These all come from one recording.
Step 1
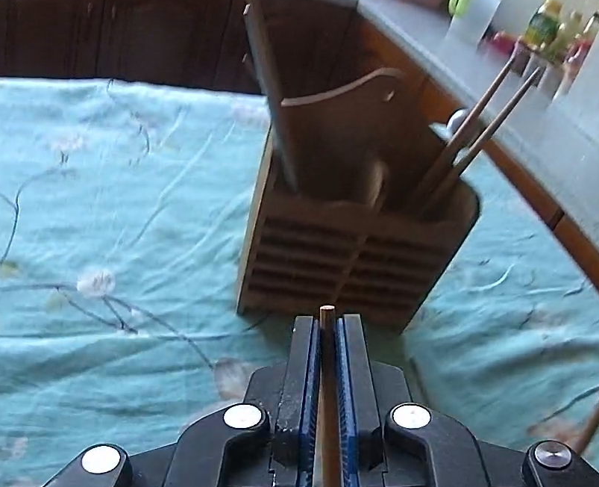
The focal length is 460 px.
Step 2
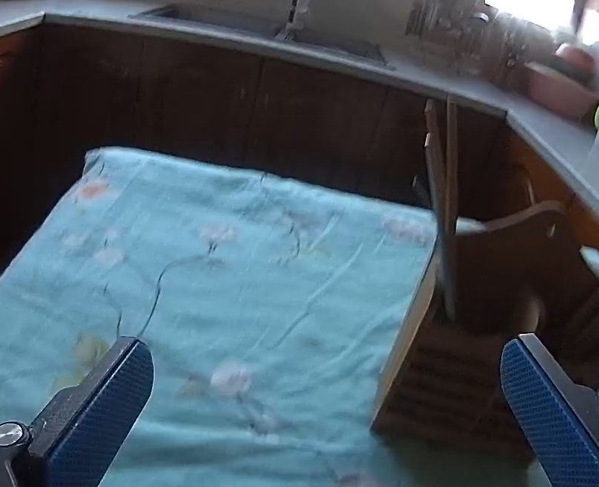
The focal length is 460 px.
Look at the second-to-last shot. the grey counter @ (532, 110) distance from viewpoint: 845 mm
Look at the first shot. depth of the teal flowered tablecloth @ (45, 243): 335 mm
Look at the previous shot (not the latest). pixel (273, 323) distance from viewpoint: 349 mm
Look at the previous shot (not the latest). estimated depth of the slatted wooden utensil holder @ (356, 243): 306 mm
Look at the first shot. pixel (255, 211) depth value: 308 mm
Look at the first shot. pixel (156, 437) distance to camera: 256 mm
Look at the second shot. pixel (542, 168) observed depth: 974 mm
